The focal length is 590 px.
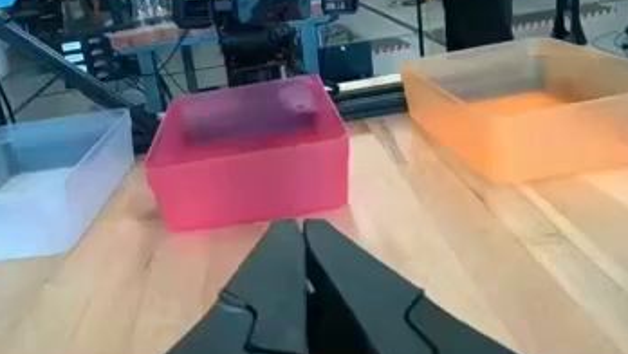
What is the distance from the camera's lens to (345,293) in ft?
0.256

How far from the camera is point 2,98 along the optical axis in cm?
75.0

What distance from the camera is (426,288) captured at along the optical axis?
1.347 ft

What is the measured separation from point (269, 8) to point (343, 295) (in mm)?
483

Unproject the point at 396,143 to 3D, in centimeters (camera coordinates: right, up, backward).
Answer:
(8.8, 3.7, -66.3)

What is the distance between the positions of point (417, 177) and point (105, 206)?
319 millimetres

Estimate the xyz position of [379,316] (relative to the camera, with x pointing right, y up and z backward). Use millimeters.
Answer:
(7, -16, -72)

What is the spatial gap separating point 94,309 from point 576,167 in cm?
41.8

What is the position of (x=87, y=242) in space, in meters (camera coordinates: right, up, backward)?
(-0.212, -0.062, -0.530)

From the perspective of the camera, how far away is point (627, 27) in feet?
12.855

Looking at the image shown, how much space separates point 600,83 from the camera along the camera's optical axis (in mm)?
643

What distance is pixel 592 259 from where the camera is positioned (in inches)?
16.66

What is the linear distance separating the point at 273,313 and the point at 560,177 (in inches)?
20.35

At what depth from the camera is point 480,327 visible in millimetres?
369

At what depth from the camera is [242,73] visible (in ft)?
2.364

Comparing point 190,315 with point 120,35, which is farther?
point 120,35

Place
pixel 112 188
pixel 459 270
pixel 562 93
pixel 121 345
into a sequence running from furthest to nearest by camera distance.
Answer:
pixel 562 93 > pixel 112 188 > pixel 459 270 > pixel 121 345

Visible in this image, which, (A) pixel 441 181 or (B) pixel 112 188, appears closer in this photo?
(A) pixel 441 181

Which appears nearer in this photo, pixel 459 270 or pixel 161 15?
pixel 459 270

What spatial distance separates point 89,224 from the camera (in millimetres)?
560

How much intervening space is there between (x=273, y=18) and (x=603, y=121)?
0.963 feet

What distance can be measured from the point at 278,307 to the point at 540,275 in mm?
374

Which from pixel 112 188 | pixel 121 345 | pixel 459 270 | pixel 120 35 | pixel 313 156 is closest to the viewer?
pixel 121 345
